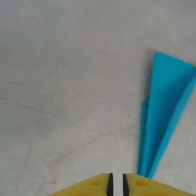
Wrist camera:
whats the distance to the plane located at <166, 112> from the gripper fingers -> 6.5 inches
